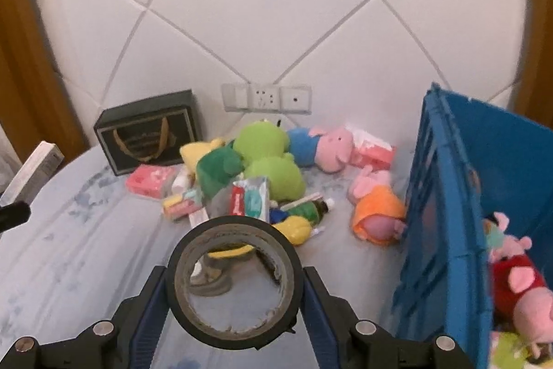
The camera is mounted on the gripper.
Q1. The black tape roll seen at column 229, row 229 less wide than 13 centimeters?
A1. Yes.

